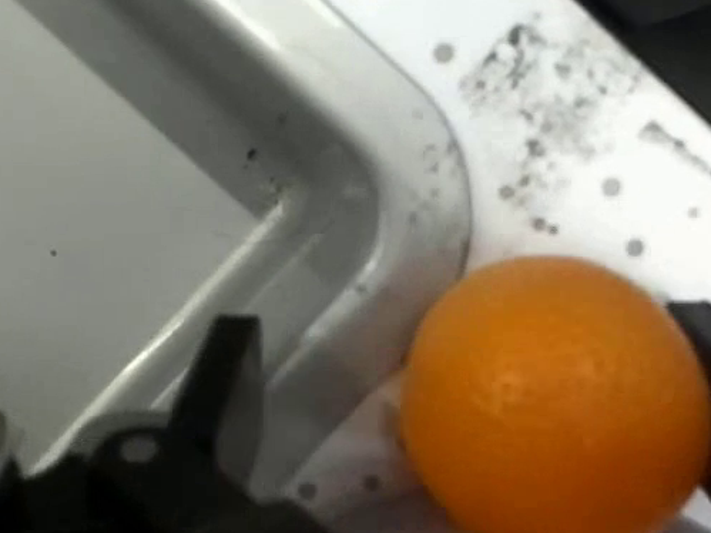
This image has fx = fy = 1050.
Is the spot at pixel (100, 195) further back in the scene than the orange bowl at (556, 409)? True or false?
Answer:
True.
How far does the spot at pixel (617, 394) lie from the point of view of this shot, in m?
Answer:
About 0.140m.
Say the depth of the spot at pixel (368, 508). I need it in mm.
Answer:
About 171mm.
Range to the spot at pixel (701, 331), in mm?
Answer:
About 166mm.
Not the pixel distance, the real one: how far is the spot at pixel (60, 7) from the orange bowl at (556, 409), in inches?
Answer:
About 5.6in.
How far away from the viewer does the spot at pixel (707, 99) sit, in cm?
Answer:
About 73.5cm.
